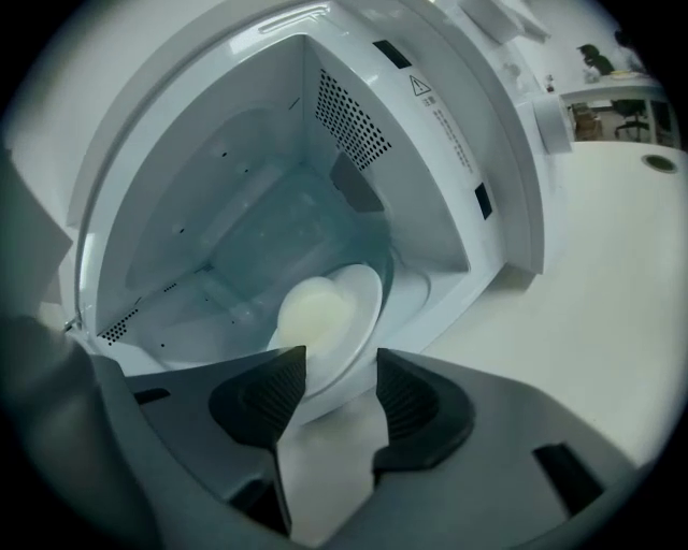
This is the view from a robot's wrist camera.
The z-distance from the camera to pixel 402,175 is 8.9 centimetres.
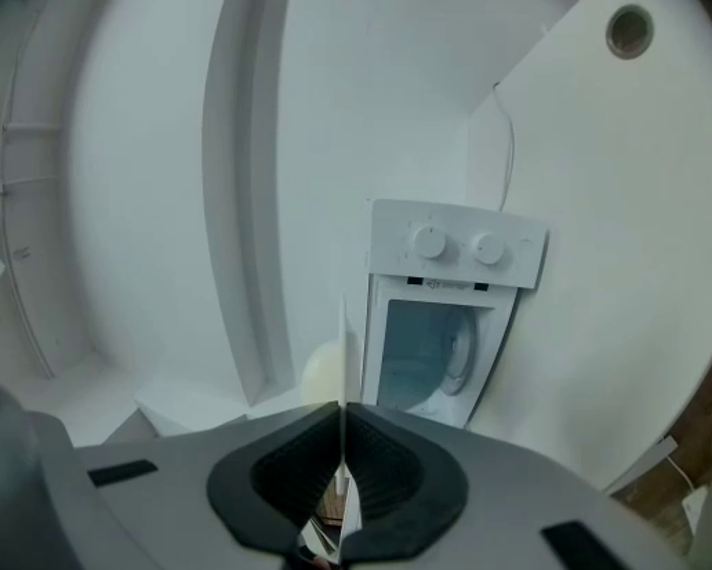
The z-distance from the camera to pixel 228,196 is 57.5 centimetres.
